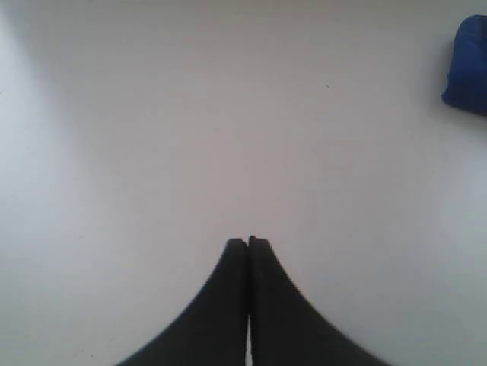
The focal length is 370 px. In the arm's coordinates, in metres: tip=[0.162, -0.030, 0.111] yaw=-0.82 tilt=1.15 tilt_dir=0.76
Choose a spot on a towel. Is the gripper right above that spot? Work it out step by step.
Towel: at (468, 65)
Where the gripper would land: below the picture
Offset right in the picture ≈ 0.204 m
Offset up in the picture ≈ 0.246 m
Picture right, in the arm's axes = (cos(yaw), sin(yaw)) = (cos(-0.82), sin(-0.82)) = (0.682, -0.731)
Picture up, in the arm's axes = (-sin(yaw), cos(yaw)) = (0.731, 0.682)
Move = offset right * picture right + offset up * picture up = 0.204 * (0.682, -0.731) + 0.246 * (0.731, 0.682) = (0.319, 0.019) m
Goal = tip + move = (0.162, -0.030) + (0.319, 0.019) = (0.481, -0.011) m
Length of the move = sqrt(0.319^2 + 0.019^2) = 0.320 m
Lined up (within 0.02 m)? 0.320 >= 0.02, so no
